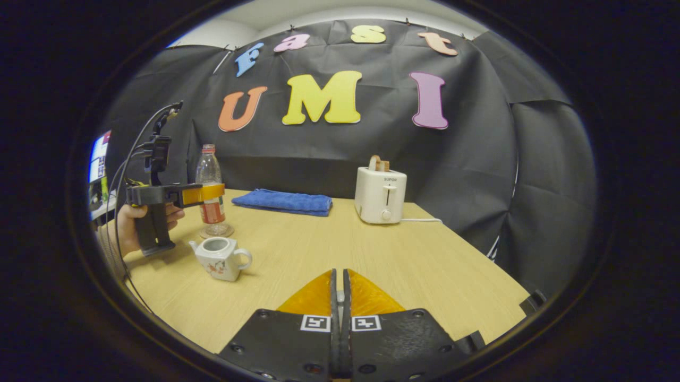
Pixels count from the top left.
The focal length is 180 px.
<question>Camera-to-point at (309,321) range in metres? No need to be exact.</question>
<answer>0.07</answer>
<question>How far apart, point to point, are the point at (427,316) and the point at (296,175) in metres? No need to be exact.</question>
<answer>0.78</answer>
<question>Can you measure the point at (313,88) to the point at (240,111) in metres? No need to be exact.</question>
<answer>0.43</answer>
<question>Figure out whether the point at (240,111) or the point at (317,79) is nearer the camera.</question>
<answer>point at (317,79)</answer>
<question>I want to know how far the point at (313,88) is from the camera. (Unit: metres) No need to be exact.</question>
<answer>0.63</answer>
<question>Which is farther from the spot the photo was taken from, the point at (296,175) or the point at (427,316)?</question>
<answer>point at (296,175)</answer>
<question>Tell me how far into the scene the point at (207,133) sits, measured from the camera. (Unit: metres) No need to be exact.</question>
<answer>0.79</answer>
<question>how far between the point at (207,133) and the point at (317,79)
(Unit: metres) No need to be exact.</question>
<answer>0.77</answer>
